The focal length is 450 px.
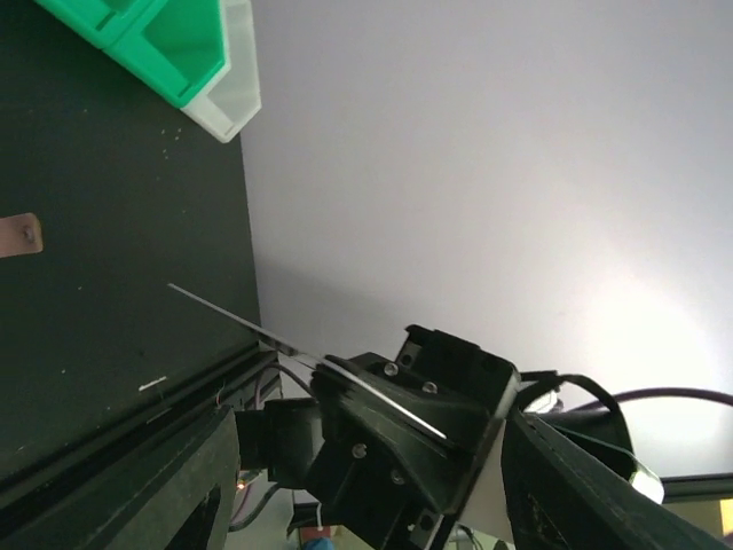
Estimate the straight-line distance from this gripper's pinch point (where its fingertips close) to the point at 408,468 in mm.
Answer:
76

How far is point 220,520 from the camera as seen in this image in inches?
3.33

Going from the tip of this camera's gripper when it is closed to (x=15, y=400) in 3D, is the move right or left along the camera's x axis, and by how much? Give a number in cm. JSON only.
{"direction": "left", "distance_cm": 20.8}

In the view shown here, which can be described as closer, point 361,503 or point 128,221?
point 361,503

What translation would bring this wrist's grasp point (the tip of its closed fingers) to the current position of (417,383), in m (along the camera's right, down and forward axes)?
(0.022, 0.014, 0.106)

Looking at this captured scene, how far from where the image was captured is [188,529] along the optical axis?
7.9cm

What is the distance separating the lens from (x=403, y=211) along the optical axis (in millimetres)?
776

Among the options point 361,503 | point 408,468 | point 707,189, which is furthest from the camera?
point 707,189

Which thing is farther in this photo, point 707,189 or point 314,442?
point 707,189

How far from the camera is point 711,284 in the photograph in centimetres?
73.3

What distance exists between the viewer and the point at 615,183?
29.10 inches

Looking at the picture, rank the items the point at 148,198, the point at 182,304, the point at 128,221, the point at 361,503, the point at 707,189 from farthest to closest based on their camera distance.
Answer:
the point at 707,189, the point at 182,304, the point at 148,198, the point at 128,221, the point at 361,503

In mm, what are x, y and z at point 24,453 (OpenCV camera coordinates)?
(-204, 104, 265)

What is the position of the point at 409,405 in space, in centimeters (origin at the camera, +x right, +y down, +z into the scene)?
(1.5, 4.5, 16.1)

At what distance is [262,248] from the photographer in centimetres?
79.1

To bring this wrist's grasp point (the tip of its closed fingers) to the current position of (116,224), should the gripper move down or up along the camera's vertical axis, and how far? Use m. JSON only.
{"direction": "up", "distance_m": 0.079}

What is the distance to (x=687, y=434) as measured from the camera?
0.767m

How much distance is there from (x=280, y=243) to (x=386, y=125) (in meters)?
0.275

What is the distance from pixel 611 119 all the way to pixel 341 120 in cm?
44.8

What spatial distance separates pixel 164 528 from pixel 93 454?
0.324 meters

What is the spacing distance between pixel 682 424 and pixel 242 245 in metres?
0.795

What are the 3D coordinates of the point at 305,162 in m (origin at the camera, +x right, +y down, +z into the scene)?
(-0.109, -0.203, 0.784)

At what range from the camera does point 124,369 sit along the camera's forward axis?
0.366 m

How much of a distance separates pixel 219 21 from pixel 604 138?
613 millimetres

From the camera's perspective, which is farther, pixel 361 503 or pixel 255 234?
pixel 255 234

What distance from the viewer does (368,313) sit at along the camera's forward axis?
789 millimetres

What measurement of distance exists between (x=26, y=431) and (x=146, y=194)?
0.765 ft
